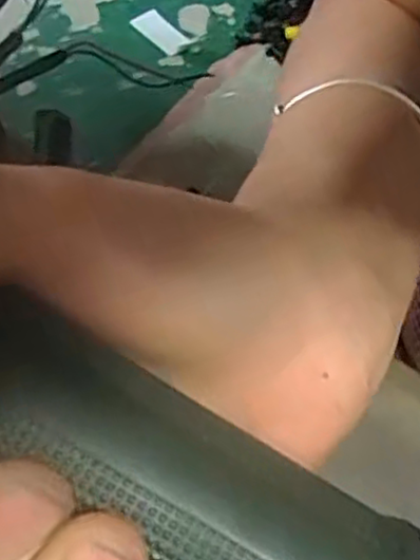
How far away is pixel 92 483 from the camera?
0.428 ft

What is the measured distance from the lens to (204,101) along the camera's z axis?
5.006 ft

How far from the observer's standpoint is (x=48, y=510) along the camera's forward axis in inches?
4.62

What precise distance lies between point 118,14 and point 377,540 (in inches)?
70.98

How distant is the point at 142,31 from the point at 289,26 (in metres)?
0.376

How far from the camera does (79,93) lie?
63.25 inches

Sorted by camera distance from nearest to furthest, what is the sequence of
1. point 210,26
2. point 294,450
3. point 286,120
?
point 294,450, point 286,120, point 210,26

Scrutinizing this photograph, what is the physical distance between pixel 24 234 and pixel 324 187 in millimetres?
84

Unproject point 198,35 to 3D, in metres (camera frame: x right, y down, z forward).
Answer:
(-0.026, -0.568, 1.678)

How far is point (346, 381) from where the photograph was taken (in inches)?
6.42

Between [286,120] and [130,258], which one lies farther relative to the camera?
[286,120]

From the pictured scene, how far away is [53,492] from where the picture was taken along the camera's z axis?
118 mm

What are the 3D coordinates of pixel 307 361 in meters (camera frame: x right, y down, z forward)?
(0.021, 0.017, 0.159)

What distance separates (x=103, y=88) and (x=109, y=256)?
1.558 meters

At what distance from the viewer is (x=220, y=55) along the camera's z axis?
1.666m

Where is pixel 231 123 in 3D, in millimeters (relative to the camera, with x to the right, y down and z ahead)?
(46, -331, 1528)

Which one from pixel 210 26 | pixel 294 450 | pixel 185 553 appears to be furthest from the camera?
pixel 210 26

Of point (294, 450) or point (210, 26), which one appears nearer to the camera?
point (294, 450)

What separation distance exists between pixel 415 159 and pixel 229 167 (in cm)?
127.7

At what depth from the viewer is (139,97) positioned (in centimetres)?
162.8

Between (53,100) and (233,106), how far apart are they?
387 mm

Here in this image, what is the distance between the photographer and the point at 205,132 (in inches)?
59.73
